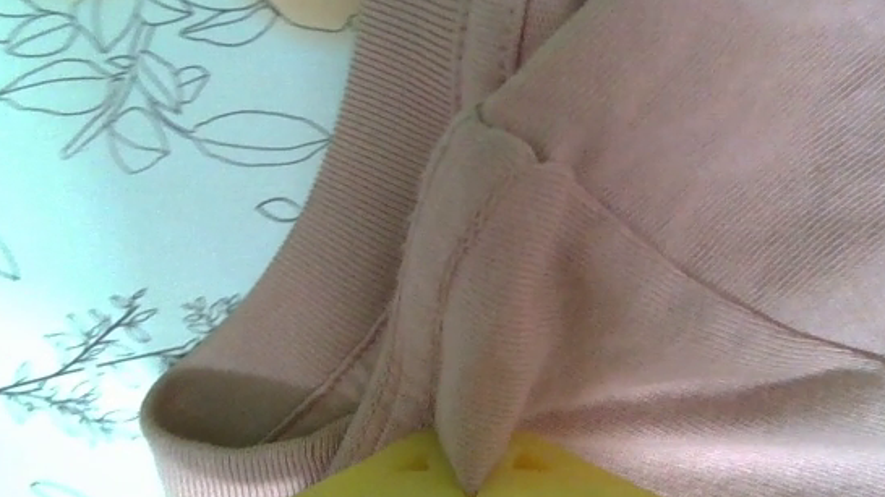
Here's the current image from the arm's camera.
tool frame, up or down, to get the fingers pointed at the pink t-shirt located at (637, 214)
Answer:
Up.
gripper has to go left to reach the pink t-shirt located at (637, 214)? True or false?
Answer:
False.
